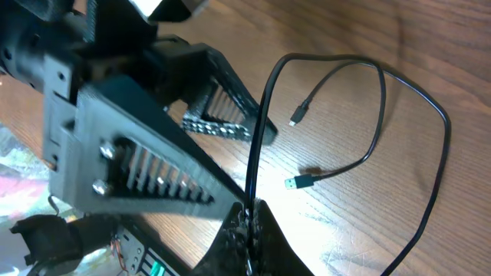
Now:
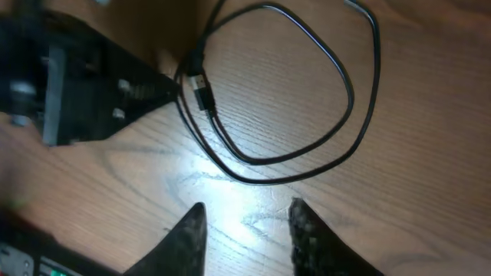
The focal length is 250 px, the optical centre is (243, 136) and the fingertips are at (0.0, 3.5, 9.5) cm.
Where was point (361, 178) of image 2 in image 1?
[441, 241]
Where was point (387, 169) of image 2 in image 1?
[469, 238]
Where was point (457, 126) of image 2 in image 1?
out of view
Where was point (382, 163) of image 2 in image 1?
[465, 232]
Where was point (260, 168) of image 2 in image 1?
[344, 213]
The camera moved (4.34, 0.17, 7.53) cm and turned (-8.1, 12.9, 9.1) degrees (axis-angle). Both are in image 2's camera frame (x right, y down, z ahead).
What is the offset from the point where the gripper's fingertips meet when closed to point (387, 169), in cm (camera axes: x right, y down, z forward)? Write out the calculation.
Match in image 1: (469, 238)
Lens distortion: small
Without the rotation = (469, 238) rotated by (8.1, -12.9, -9.1) degrees = (385, 161)
Disparity in y = 161 - 169 = -8 px, too small to triangulate
Depth by eye: about 22.6 cm
Right of the camera = (x - centre x) * depth / focal length = (387 - 243) * 22.6 / 250 = 13.0 cm
Down from the camera = (y - centre y) * depth / focal length = (169 - 136) * 22.6 / 250 = 3.0 cm
Offset = (right, down, depth) - fingertips = (13.0, 3.0, 22.6) - (0.0, 3.5, 9.5) = (13.0, -0.5, 13.1) cm
Would the fingertips close on that exact spot? no
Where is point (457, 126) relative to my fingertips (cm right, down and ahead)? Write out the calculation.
Match in image 1: out of view, so can't triangulate
Depth by eye: about 20.6 cm
Right of the camera: about 17.9 cm
Down from the camera: about -0.8 cm
Offset = (right, down, depth) - fingertips = (17.9, -0.8, 20.6) - (0.0, 3.5, 9.5) = (17.9, -4.3, 11.1) cm
Would the fingertips close on that exact spot? no
